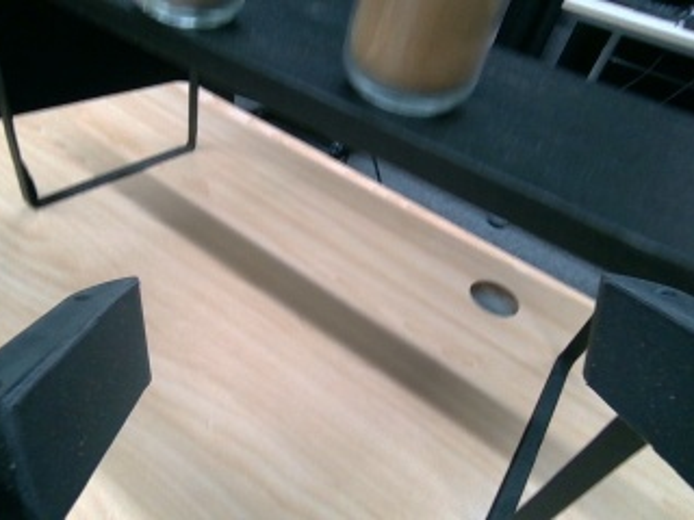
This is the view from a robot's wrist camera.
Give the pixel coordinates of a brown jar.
<421, 50>

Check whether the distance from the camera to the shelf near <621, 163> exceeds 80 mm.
yes

